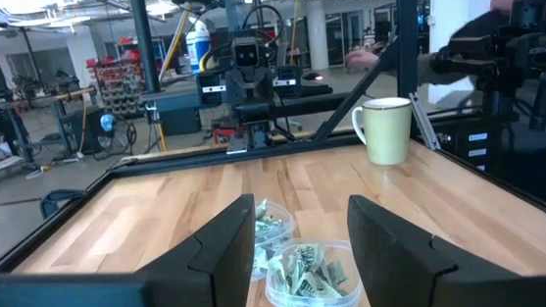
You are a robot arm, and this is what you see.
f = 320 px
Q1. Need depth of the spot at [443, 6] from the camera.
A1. 284.2 centimeters.

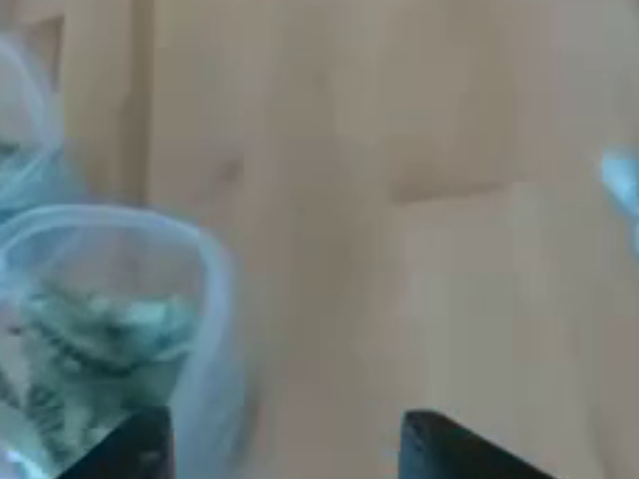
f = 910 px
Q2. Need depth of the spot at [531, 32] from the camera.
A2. 32.9 centimeters.

